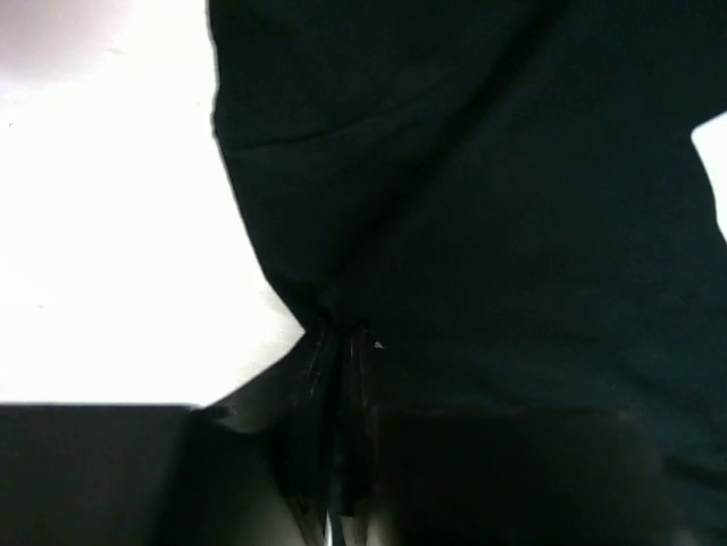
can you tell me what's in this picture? a close-up of a dark, wrinkled piece of fabric on a bright white surface, with blurry dark gripper parts along the bottom.
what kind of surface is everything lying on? a plain white surface
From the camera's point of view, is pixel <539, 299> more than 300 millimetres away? Nope.
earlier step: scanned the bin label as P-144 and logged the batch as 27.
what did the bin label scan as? the bin label scanned as P-144.
